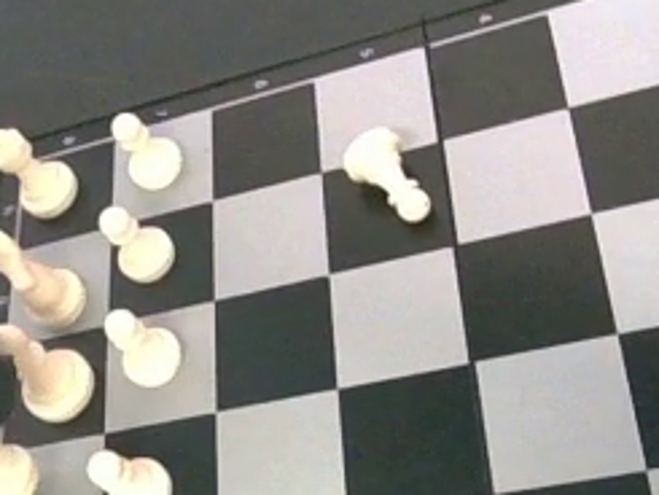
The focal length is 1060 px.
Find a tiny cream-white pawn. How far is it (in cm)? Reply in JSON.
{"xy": [47, 181], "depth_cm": 30.4}
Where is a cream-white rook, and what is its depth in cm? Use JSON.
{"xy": [52, 294], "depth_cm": 28.3}
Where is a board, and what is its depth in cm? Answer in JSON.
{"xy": [560, 396], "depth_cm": 22.9}
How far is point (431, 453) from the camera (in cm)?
23.5
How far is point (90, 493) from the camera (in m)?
0.265
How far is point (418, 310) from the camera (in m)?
0.251
